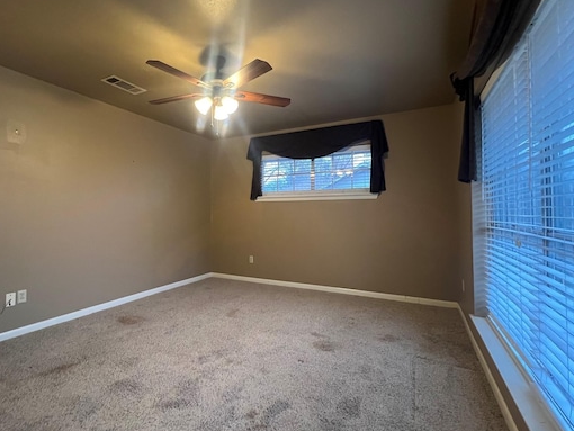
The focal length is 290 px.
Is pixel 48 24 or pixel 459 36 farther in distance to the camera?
pixel 459 36

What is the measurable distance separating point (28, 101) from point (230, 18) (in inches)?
86.7

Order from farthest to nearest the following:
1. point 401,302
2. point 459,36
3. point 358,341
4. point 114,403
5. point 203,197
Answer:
point 203,197 → point 401,302 → point 358,341 → point 459,36 → point 114,403

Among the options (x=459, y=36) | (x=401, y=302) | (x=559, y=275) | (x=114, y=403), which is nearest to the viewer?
(x=559, y=275)

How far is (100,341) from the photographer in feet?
8.03

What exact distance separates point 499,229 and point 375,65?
1.61 meters

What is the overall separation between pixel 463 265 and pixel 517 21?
2.54 m

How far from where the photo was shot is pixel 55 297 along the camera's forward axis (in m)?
2.79

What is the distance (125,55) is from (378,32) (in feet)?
6.36

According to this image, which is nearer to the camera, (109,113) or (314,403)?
(314,403)

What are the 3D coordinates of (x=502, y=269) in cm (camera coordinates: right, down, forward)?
(143, 36, 215)

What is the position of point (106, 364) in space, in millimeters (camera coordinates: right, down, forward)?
(-1352, 1101, 2098)

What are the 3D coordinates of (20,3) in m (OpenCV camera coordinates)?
(-1.63, -1.29, 1.59)

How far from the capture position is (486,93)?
234 cm

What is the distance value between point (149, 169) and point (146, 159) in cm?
14

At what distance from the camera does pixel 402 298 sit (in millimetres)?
3892

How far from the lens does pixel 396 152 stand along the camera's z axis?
12.8 feet

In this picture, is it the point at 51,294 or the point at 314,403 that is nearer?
the point at 314,403

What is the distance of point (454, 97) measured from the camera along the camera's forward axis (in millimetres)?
3373

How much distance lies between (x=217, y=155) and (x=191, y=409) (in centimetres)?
395

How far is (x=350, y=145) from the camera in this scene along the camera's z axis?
4.07 m

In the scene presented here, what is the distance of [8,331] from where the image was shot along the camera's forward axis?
7.97 ft

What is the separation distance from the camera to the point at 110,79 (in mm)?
2587
